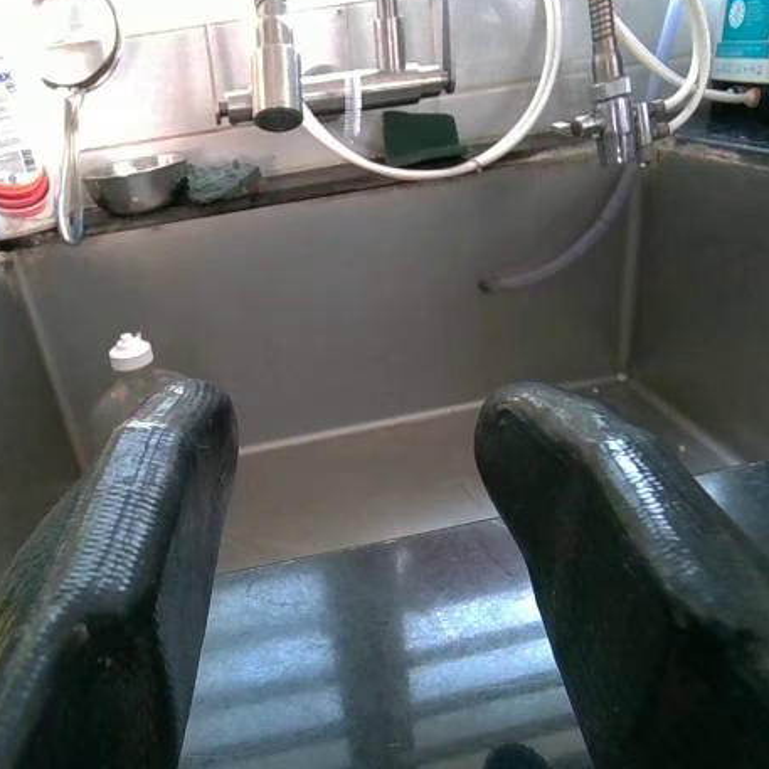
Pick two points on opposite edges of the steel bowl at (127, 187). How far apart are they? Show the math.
Physical span ~ 7.0 cm
Edges: (91, 194), (183, 177)
Span in the image = sqrt((183 - 91)**2 + (194 - 177)**2) = 94 px
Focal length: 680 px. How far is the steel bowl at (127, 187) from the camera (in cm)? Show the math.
Depth = focal length * physical span / span in the image = 680 * 7.0 / 94 = 50.6 cm
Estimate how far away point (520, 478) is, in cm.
8.9
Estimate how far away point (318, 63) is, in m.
0.544
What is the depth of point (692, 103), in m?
0.442
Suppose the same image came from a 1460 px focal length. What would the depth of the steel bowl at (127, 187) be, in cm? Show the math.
Depth = focal length * physical span / span in the image = 1460 * 7.0 / 94 = 108.7 cm
